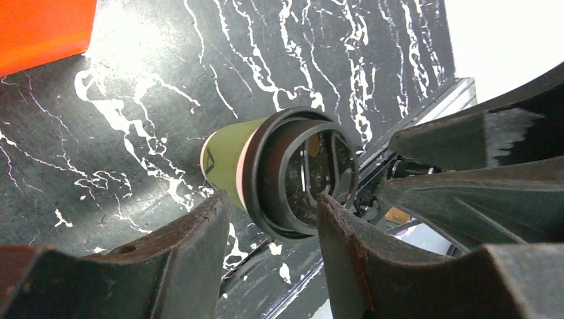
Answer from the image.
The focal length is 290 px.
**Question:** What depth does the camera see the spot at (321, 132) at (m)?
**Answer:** 0.17

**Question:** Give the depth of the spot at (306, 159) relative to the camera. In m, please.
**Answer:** 0.17

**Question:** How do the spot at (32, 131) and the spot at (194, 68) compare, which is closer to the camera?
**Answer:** spot at (32, 131)

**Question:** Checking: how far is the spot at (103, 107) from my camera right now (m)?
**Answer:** 0.21

